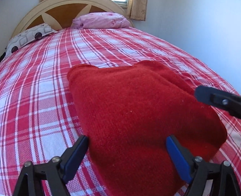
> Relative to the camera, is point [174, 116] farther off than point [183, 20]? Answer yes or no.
no
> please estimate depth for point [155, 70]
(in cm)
22.6 cm
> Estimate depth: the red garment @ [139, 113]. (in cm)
11.8 cm
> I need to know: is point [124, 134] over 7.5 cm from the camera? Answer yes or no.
yes
